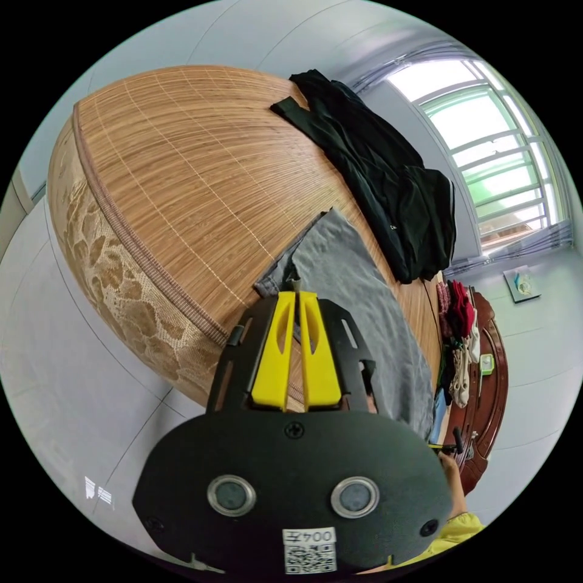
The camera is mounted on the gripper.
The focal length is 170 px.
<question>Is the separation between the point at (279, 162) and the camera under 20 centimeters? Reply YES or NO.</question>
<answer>NO</answer>
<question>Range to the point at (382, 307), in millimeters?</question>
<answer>532 millimeters</answer>
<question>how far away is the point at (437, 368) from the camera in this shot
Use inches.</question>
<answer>45.9 inches</answer>
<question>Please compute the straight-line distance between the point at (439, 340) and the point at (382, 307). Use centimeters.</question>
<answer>138.1 centimeters</answer>
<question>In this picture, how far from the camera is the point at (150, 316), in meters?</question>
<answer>0.193 meters</answer>
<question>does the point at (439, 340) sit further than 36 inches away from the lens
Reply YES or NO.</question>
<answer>YES</answer>
